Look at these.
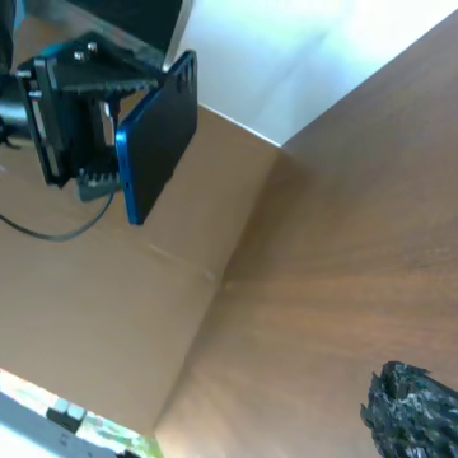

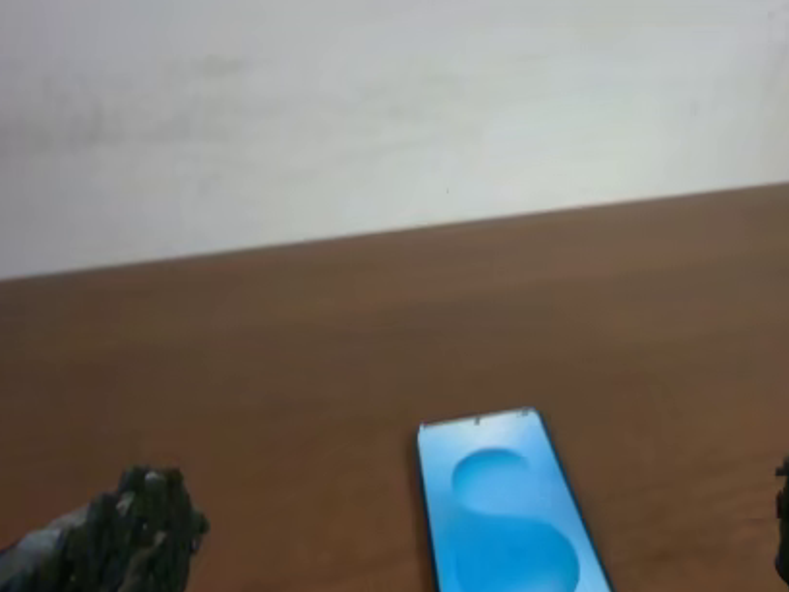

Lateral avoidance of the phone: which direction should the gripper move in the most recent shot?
Left
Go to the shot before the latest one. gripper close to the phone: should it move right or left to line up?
Left
